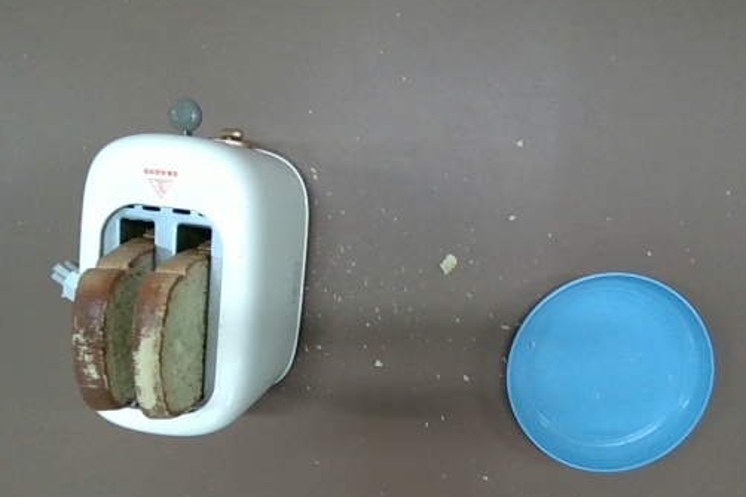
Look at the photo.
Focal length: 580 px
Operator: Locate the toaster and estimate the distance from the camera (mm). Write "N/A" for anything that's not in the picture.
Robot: (260, 292), 430 millimeters
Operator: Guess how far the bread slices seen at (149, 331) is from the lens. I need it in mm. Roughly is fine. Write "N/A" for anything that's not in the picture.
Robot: It's about 345 millimeters away.
